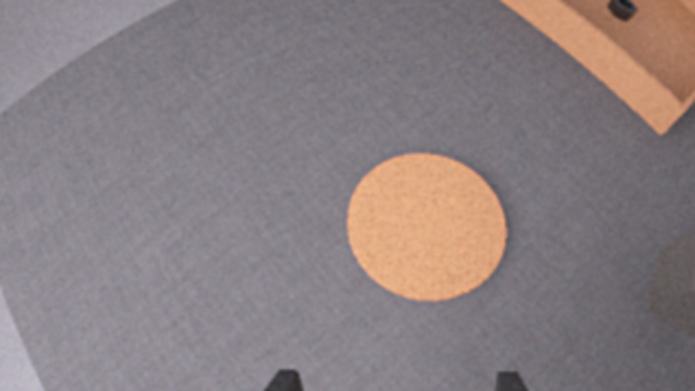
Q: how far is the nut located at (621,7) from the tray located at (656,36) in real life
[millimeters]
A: 50 mm
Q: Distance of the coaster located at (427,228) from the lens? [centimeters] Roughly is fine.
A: 27 cm
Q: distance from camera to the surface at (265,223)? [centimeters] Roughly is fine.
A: 27 cm
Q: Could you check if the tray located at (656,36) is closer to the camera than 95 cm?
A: yes
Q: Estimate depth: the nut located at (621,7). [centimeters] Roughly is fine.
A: 37 cm
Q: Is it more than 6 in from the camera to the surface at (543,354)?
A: yes
